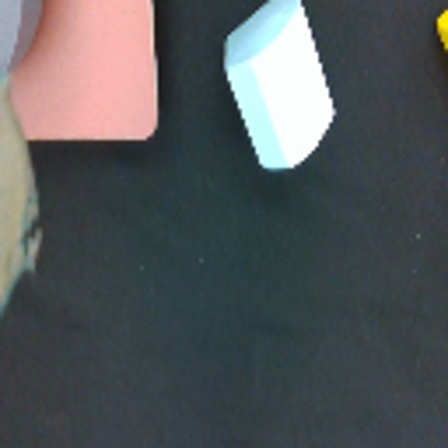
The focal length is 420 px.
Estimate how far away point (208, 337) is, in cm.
34.7
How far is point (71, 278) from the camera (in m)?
0.329
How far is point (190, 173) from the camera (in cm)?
30.2
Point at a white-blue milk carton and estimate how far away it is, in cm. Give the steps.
Pixel: (278, 85)
Opposite edges: (235, 100), (321, 71)
Span in pixels = √((321 − 235)² + (100 − 71)²) = 91 px
Real span ≈ 5.0 cm
Depth = focal length × real span / span in pixels = 420 × 5.0 / 91 = 23.1 cm
